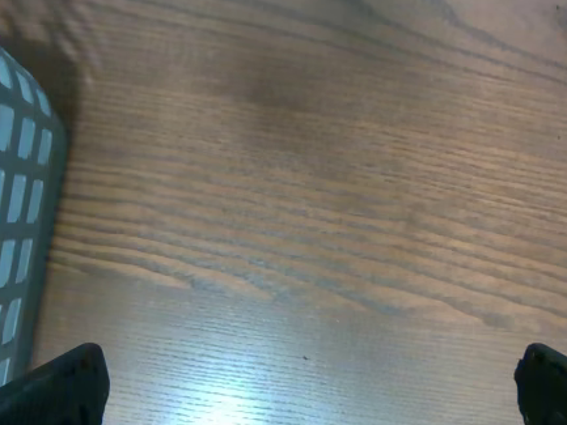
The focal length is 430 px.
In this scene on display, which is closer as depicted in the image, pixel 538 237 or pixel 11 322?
pixel 11 322

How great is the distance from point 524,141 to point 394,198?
0.113m

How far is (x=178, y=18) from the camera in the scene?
331 millimetres

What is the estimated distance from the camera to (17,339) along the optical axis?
0.277 meters

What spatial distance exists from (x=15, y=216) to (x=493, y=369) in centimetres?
33.6

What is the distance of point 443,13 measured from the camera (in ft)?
1.083

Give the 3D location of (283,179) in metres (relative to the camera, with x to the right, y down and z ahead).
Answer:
(0.001, -0.024, 0.322)

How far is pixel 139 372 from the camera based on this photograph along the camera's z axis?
1.025 ft

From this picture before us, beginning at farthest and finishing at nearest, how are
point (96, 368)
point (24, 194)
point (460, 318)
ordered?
point (460, 318) → point (24, 194) → point (96, 368)

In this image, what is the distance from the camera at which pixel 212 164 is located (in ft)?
1.059

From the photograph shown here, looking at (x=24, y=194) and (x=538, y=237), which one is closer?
(x=24, y=194)

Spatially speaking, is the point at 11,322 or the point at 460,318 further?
the point at 460,318

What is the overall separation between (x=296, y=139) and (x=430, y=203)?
0.113 meters

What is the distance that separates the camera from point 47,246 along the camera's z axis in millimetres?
314

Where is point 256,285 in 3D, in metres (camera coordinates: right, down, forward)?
(-0.020, 0.054, 0.316)

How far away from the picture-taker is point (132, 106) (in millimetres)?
326

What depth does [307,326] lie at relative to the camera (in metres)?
0.314

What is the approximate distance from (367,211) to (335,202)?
25 mm

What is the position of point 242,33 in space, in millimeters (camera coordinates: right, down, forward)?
(-31, -138, 330)

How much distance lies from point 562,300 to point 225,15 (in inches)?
13.41

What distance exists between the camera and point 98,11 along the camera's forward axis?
0.332 m

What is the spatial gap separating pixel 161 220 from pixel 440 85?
237mm

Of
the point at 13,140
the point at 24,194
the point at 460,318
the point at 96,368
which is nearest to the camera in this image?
the point at 96,368
